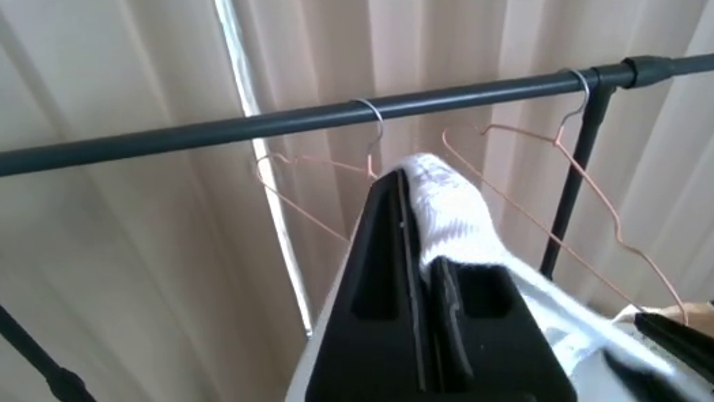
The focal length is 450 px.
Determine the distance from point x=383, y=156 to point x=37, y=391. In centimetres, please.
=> The distance is about 95.4 centimetres.
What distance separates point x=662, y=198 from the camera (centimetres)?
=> The camera is 107.7 centimetres from point x=662, y=198.
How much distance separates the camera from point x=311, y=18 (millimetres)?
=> The depth is 661 millimetres.
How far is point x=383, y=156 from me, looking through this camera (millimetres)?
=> 783 millimetres.
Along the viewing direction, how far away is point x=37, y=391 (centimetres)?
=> 103.5 centimetres, roughly.
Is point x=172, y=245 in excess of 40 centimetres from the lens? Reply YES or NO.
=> YES.
